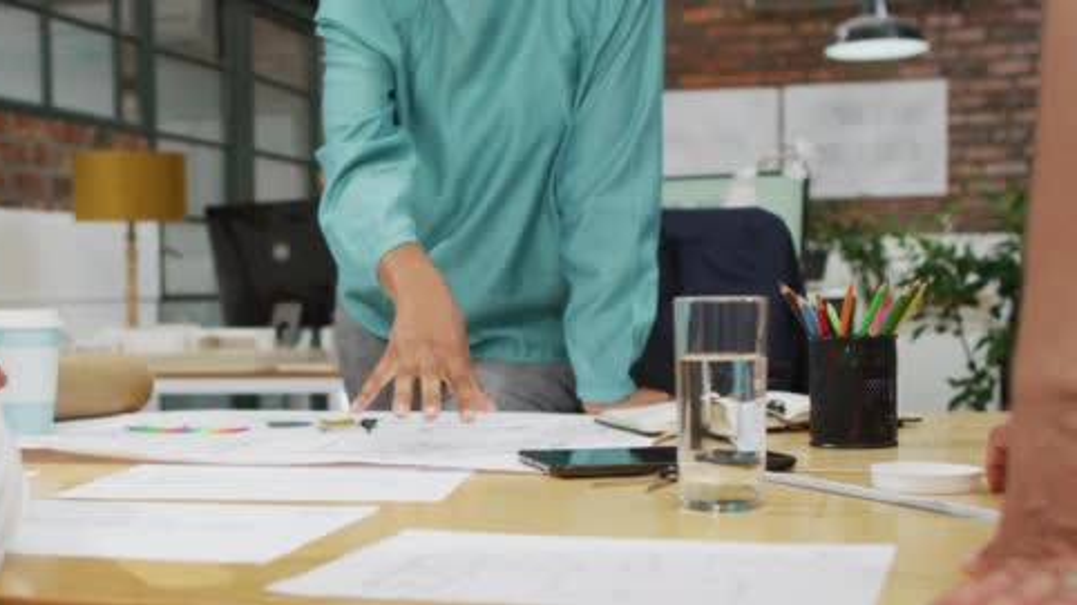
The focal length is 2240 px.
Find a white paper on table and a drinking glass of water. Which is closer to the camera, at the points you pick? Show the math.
White paper on table: at (340, 443), depth ≈ 192.6 cm
Drinking glass of water: at (720, 400), depth ≈ 152.2 cm
Depths: 152.2 < 192.6
Closer to the camera: drinking glass of water
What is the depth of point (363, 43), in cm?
231.5
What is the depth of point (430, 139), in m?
2.430
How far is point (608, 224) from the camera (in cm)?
240.1
